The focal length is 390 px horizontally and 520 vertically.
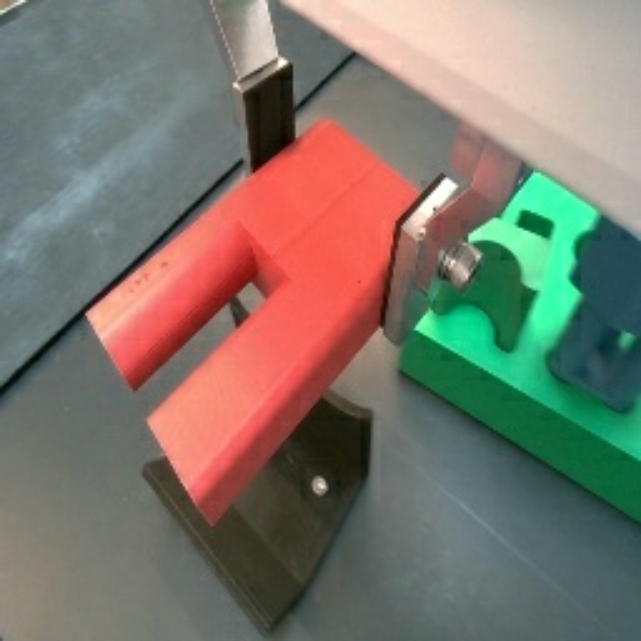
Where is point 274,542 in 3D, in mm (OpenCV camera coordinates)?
(-27, 114, 267)

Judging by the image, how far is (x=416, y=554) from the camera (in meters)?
0.262

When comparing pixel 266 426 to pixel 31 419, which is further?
pixel 31 419

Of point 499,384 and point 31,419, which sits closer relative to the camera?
point 499,384

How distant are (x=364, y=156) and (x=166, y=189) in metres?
0.337

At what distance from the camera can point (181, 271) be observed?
0.127m

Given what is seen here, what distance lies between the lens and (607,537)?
256 millimetres

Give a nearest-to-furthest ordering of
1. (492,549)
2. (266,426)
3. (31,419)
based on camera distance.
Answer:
(266,426), (492,549), (31,419)

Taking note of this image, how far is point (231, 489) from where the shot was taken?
0.105 meters

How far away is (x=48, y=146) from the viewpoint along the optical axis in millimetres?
376

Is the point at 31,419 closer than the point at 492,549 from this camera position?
No

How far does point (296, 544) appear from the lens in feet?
0.868

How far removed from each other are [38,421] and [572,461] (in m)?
0.418

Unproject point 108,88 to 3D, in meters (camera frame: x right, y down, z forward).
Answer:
(-0.213, -0.182, 0.404)

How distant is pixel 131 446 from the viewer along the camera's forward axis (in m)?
0.315

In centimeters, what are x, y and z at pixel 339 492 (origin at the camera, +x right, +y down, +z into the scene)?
(1.9, 9.2, 27.8)

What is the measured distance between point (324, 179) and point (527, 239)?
0.171m

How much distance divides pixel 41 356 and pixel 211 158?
9.16 inches

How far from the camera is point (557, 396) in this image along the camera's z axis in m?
0.251

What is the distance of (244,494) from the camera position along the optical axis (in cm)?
28.3

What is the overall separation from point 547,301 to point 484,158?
0.234 m

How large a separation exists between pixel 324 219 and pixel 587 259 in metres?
0.159

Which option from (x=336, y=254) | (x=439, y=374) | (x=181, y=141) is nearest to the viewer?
(x=336, y=254)
